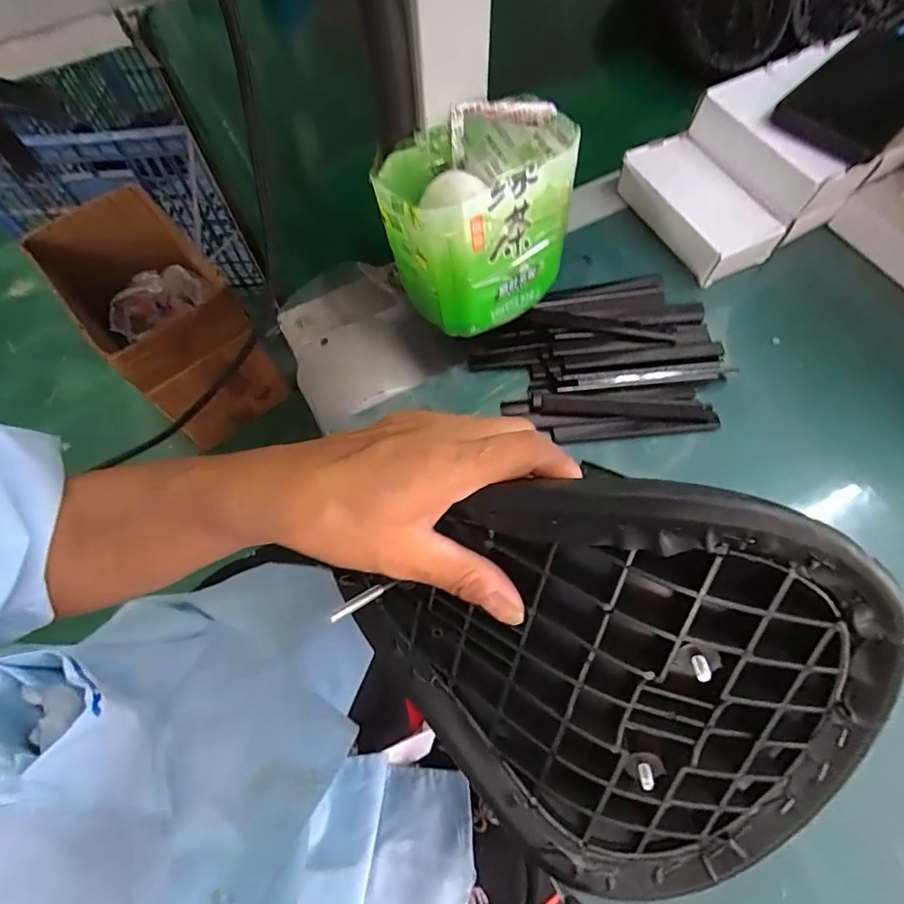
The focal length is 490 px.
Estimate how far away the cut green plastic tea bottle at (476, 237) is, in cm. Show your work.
Edge pixels: (471, 102), (471, 337)
Real size ≈ 14.2 cm
Size in pixels = 337 − 102 = 235 px
Distance from the camera = focal length × real size / size in pixels = 490 × 14.2 / 235 = 29.6 cm
